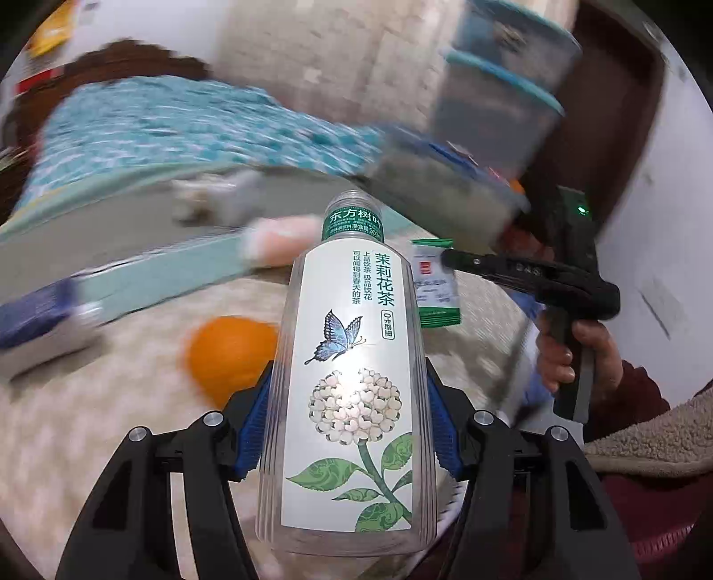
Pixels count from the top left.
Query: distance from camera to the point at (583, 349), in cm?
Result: around 17.0 centimetres
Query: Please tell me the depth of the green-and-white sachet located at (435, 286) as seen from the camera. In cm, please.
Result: around 27.0 centimetres
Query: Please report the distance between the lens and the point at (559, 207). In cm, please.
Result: around 18.7 centimetres
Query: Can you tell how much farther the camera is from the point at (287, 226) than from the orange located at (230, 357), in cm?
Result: around 12.5 centimetres
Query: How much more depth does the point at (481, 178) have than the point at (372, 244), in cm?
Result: around 45.8 centimetres
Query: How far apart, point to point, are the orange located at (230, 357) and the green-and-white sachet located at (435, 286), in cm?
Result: around 20.2 centimetres
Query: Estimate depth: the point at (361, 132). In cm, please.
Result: around 90.9 centimetres
